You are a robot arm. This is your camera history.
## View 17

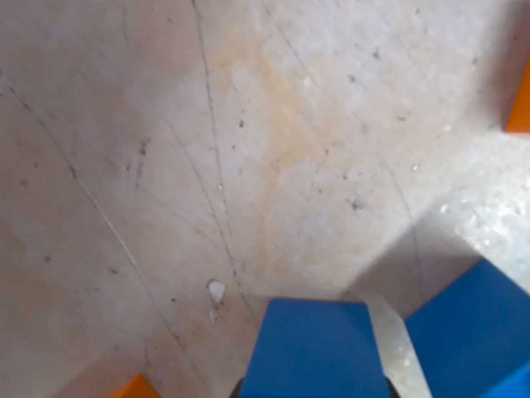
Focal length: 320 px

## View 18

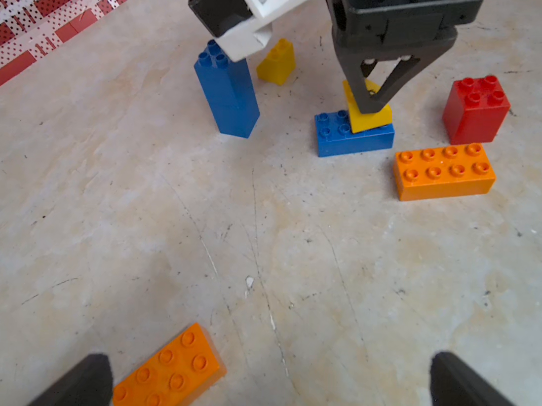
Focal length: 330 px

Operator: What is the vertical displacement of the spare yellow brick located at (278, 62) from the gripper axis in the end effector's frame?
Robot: 3.7 centimeters up.
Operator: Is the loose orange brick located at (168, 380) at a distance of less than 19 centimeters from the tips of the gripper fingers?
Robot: Yes.
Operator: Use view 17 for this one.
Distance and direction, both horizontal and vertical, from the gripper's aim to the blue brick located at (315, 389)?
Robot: 0.1 centimeters right and 2.6 centimeters up.
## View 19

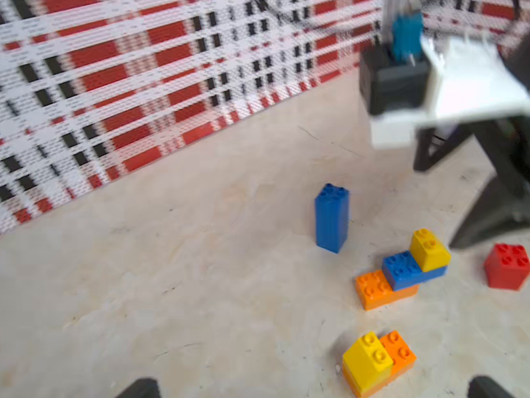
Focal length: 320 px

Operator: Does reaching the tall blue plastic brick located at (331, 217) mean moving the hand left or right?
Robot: Right.
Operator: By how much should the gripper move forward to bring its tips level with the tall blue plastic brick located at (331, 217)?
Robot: 27.0 centimeters.
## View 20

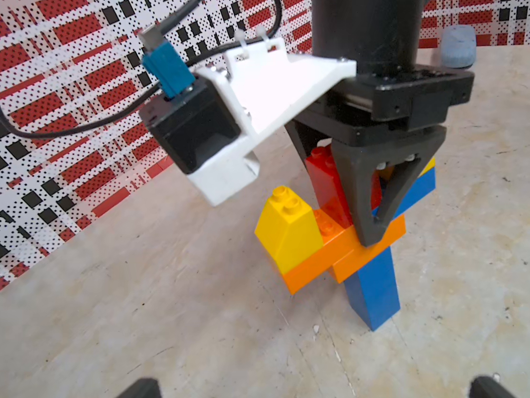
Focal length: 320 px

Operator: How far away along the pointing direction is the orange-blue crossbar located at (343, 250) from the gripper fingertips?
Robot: 10.7 centimeters.
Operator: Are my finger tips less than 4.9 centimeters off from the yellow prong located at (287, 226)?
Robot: No.
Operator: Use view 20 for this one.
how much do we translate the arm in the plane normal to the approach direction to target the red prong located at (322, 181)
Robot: 0.7 centimeters right and 1.3 centimeters up.
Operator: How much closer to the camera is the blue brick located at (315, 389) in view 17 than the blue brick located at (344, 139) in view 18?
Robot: 20.9 centimeters.
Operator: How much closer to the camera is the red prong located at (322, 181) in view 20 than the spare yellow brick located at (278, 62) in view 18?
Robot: 13.8 centimeters.
